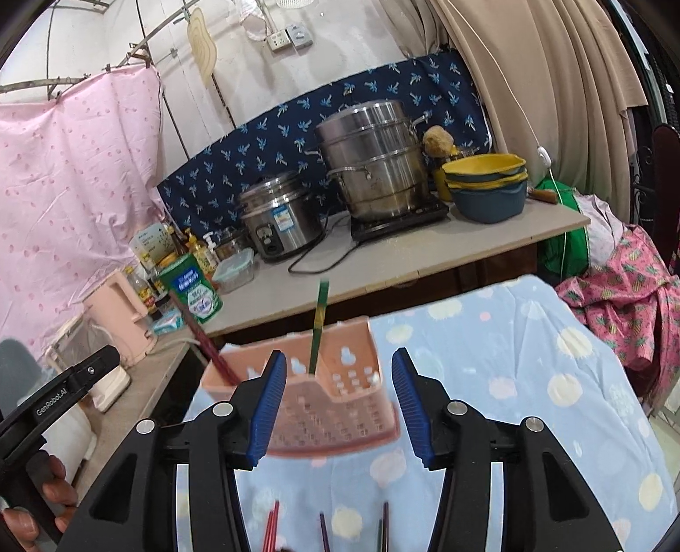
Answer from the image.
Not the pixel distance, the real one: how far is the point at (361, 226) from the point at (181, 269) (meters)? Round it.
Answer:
0.52 m
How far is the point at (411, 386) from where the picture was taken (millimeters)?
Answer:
89 mm
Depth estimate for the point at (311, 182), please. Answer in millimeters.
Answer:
1058 mm
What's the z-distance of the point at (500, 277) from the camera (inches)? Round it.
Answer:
26 in
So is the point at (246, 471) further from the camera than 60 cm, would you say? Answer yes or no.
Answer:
no
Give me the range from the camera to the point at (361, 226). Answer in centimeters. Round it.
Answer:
77 cm
